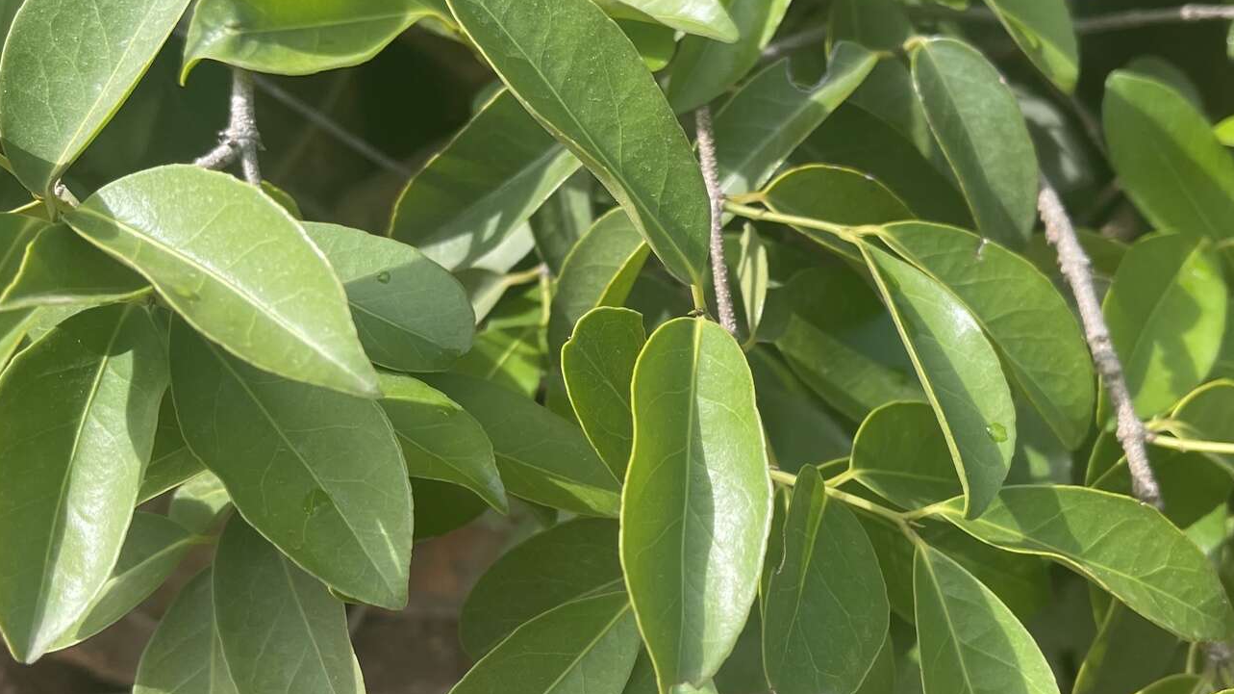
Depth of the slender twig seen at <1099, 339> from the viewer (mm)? 343 mm
